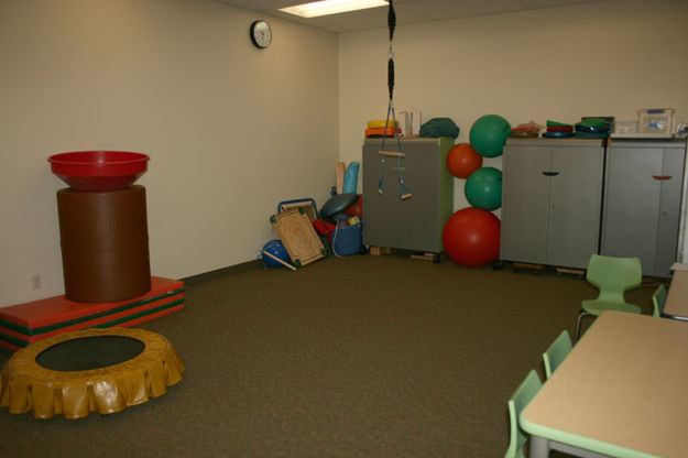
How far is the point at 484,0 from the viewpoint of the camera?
605cm

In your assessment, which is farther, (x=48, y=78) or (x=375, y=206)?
(x=375, y=206)

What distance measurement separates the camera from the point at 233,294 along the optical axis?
18.6 feet

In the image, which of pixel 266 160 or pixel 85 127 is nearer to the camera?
pixel 85 127

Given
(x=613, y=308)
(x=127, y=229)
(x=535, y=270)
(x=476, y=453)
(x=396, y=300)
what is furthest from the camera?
(x=535, y=270)

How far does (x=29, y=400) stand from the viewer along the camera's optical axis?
315 cm

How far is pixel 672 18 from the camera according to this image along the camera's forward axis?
229 inches

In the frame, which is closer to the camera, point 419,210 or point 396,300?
point 396,300

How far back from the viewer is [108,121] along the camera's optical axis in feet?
16.6

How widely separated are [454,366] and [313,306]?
1.73 meters

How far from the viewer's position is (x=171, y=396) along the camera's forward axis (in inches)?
136

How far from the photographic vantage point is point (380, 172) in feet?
23.5

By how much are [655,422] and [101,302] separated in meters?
4.04

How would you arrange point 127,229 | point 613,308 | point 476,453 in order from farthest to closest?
1. point 127,229
2. point 613,308
3. point 476,453

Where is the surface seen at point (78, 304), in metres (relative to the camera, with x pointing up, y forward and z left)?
(-0.61, 4.46, 2.15)

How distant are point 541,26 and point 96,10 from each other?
15.8 feet

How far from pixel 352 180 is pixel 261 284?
2.48 metres

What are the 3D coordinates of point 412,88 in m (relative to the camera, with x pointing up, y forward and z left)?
(1.89, 7.44, -0.92)

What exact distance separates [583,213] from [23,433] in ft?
17.7

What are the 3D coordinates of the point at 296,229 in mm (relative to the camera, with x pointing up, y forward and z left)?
(-7, 6945, 596)

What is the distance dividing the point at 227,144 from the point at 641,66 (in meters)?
4.67

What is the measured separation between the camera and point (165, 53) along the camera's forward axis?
218 inches

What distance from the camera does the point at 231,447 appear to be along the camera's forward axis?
9.53 ft
